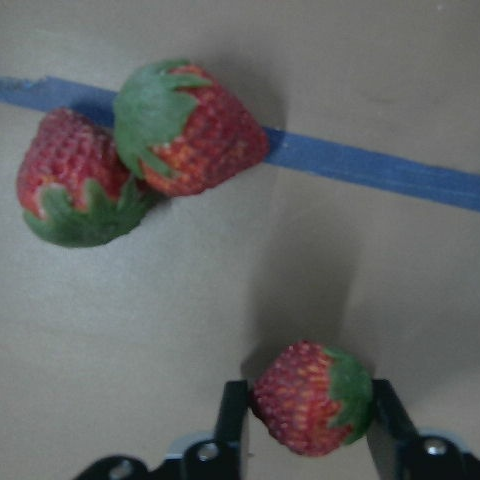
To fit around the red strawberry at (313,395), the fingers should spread 3.4cm.
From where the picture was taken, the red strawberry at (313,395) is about 13.2cm away.
